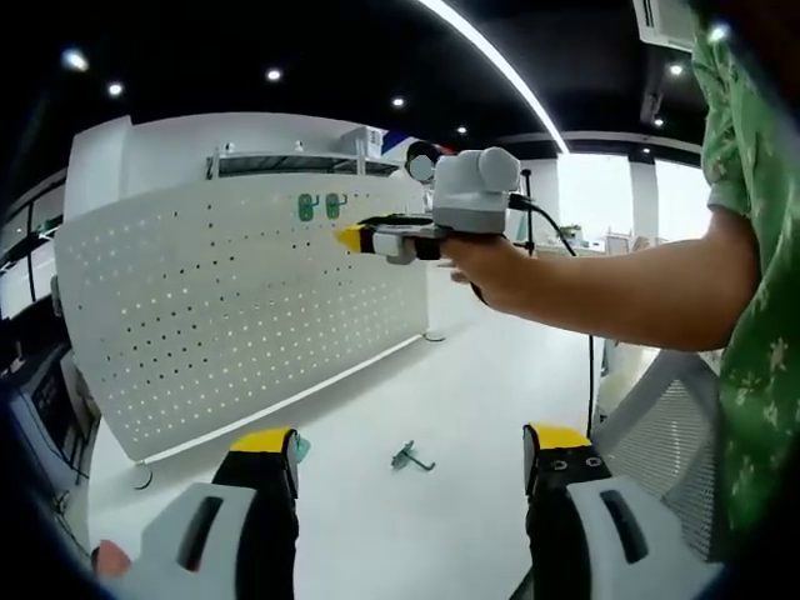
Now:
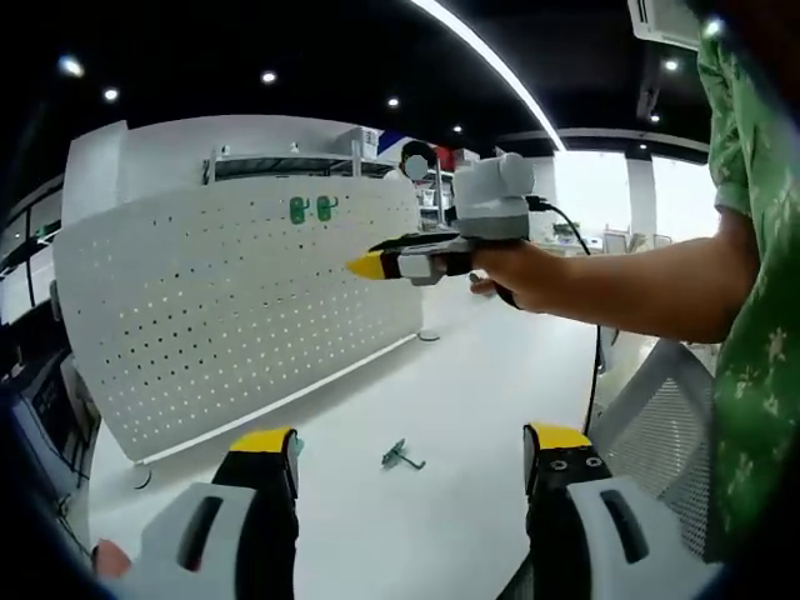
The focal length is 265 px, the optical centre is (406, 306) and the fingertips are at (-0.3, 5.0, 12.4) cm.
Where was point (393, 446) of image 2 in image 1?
[402, 448]
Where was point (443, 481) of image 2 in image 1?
[448, 483]
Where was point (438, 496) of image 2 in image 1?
[443, 499]
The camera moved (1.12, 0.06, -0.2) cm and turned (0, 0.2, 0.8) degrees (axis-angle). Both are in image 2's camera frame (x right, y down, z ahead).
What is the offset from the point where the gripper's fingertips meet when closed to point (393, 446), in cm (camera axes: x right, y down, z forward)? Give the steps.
Match in image 1: (402, 448)
Lens distortion: small
Corrected for the turn = (402, 448) rotated by (0, -0.2, -0.8) degrees = (403, 448)
Parallax in x = 403 - 393 = 10 px
Pixels from centre = 403 - 406 = -3 px
Depth = (focal length · move right - pixels from centre · move ahead) / parallax = (265 · 1.12 - (-3) · (-0.2)) / 10 = (296.8 - 0.6) / 10 = 296.2 / 10 = 29.6 cm
Right of the camera ≈ -1.6 cm
Down from the camera ≈ 17.4 cm
Offset = (right, down, depth) - fingertips = (-1.6, 17.4, 29.6) - (-0.3, 5.0, 12.4) = (-1.3, 12.4, 17.2) cm
Between the fingers? no
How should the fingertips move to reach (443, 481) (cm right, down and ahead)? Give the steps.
Match in image 1: (448, 483)
Lens distortion: too large to triangulate
Depth ≈ 25.4 cm
Right of the camera ≈ 4.2 cm
Down from the camera ≈ 20.1 cm
Offset = (right, down, depth) - fingertips = (4.2, 20.1, 25.4) - (-0.3, 5.0, 12.4) = (4.5, 15.1, 13.0) cm
Between the fingers? no
